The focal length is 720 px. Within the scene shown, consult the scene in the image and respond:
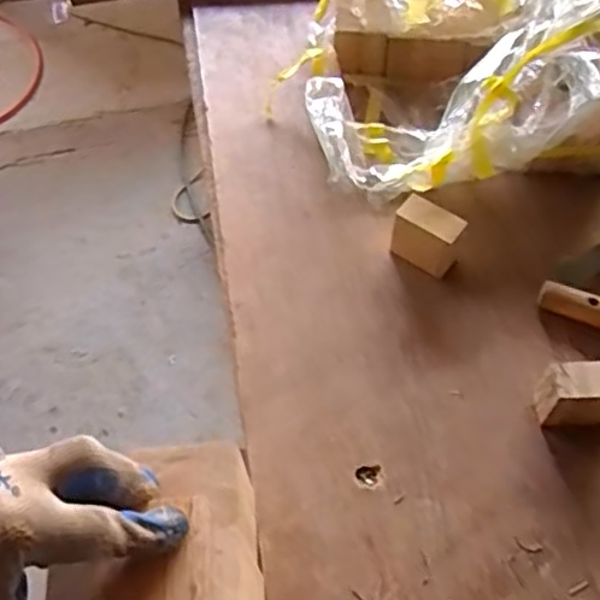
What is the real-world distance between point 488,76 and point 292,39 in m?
0.285

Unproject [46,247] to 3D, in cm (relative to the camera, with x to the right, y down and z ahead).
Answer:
(-57.4, -11.9, 161.4)

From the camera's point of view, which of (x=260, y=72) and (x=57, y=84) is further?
(x=57, y=84)

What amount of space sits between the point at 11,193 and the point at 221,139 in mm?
1110

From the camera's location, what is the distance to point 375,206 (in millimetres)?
730

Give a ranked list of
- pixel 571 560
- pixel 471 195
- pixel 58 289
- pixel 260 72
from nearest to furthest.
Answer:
pixel 571 560
pixel 471 195
pixel 260 72
pixel 58 289

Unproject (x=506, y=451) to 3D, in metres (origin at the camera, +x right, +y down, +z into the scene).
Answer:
(0.170, 0.124, 0.606)

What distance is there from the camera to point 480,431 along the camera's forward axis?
0.613 m

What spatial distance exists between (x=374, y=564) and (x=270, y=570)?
0.079 meters

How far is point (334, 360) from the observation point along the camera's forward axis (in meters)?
0.646

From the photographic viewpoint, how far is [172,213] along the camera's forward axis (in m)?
1.630

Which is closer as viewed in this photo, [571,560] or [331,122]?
[571,560]

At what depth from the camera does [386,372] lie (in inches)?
25.19

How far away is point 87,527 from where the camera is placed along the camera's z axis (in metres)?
0.345

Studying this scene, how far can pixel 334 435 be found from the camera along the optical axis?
2.012ft

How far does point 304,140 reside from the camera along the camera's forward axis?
77.6 cm

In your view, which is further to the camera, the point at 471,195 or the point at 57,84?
the point at 57,84

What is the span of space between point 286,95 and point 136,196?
946 millimetres

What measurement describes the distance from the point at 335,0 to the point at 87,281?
3.051 feet

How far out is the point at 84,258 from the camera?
1.579 meters

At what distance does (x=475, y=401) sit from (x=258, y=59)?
1.585ft

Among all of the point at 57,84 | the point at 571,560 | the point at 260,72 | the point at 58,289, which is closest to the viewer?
the point at 571,560

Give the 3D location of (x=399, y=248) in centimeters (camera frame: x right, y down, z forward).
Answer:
(9.6, -5.0, 70.4)
